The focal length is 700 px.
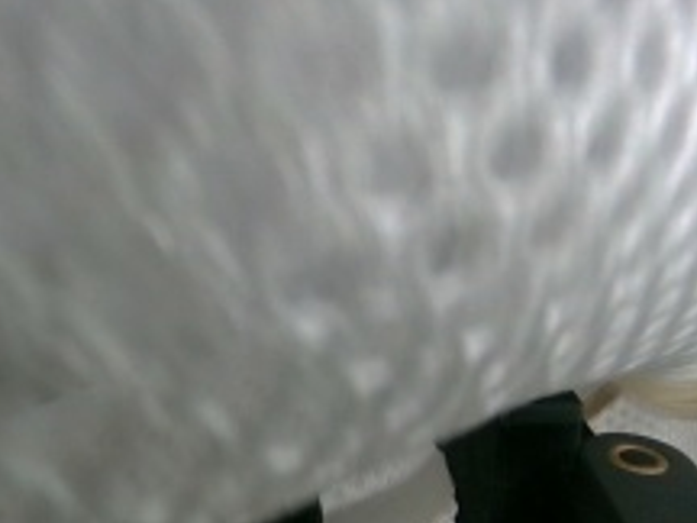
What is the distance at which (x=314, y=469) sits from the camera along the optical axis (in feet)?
0.216

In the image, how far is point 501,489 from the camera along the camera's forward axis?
0.252 feet

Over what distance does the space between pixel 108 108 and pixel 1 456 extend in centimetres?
2.6

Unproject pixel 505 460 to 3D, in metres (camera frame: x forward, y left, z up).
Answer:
(0.076, -0.017, -0.022)

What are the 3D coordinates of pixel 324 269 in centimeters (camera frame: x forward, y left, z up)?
(5.8, 0.2, -0.1)

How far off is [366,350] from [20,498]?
0.031 m

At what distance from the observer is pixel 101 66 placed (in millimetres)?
47

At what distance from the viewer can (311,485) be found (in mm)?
66

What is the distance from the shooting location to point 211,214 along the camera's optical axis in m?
0.052

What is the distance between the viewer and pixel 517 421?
0.247 ft

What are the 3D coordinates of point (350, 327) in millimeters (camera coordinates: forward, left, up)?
(61, 0, -6)

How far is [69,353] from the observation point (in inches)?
1.97

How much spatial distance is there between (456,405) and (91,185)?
1.69 inches

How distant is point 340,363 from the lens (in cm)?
6.2

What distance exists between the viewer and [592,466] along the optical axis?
7.2cm

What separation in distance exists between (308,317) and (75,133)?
2.3cm

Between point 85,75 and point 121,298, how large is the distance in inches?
0.62
